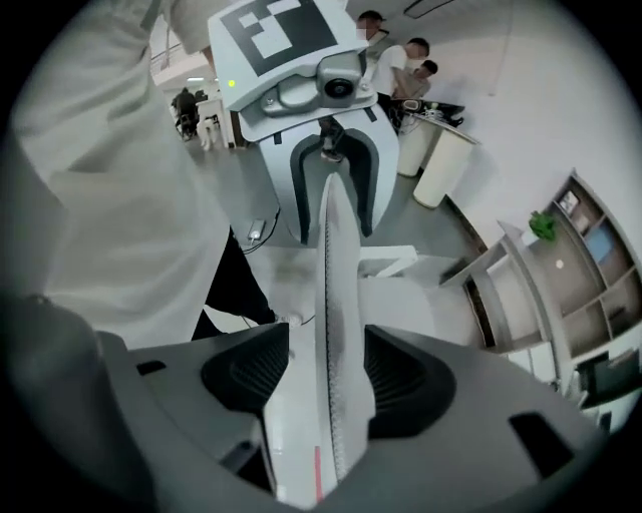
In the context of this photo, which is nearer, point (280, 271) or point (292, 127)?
point (292, 127)

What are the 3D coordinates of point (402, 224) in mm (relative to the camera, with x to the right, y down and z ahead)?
(595, -223, 1082)

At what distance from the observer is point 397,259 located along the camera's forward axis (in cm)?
51.2

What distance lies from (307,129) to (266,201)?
1081mm

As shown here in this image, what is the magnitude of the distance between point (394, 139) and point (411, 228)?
1159 mm

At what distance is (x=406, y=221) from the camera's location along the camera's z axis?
111.1 cm

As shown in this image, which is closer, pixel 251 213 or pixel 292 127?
pixel 292 127

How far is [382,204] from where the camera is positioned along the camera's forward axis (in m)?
0.120

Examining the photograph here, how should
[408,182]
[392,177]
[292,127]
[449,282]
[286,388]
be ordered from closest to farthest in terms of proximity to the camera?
1. [292,127]
2. [392,177]
3. [286,388]
4. [449,282]
5. [408,182]

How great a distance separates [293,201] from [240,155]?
223.4 centimetres

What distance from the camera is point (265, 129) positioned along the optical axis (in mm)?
86

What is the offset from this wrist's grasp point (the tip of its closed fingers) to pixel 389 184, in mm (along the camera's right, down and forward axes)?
(59, -109, 5)

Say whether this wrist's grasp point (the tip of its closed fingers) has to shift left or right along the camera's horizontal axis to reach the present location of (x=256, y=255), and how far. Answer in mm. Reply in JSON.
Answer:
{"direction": "left", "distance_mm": 432}

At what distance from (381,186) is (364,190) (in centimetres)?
1.5

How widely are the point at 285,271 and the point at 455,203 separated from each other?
6.015 ft

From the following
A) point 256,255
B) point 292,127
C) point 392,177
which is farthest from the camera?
point 256,255

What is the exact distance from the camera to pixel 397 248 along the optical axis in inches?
20.42

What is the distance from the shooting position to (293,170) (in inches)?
4.10

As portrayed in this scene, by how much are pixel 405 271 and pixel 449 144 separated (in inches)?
43.64

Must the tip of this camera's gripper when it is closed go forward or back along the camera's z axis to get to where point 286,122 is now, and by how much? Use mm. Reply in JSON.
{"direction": "back", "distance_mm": 22}

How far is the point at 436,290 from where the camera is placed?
1091 millimetres

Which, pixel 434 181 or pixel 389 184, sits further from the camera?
pixel 434 181

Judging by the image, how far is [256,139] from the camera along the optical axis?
0.089 m

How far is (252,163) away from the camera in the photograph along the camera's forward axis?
1.467 m

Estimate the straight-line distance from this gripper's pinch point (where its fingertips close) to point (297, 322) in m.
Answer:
0.815

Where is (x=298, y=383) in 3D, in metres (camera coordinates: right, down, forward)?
(-0.148, 0.706, 0.665)

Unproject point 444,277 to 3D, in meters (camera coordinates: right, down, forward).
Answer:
(1.066, 0.209, 1.138)
